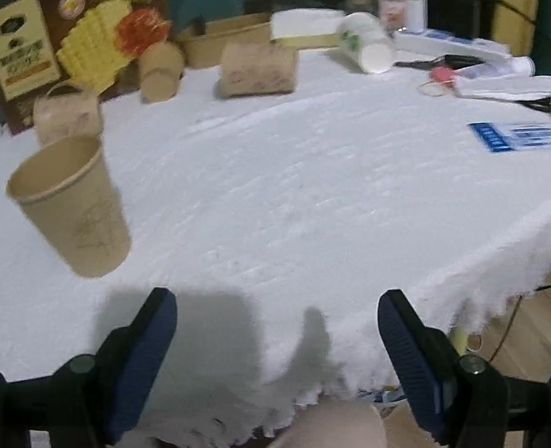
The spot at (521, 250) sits 21.7 cm from the camera.
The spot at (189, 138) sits 35.5 cm from the camera.
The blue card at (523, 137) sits 28.3 cm from the camera.
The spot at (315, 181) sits 27.5 cm from the camera.
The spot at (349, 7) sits 56.5 cm from the camera.
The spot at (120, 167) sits 33.3 cm from the camera.
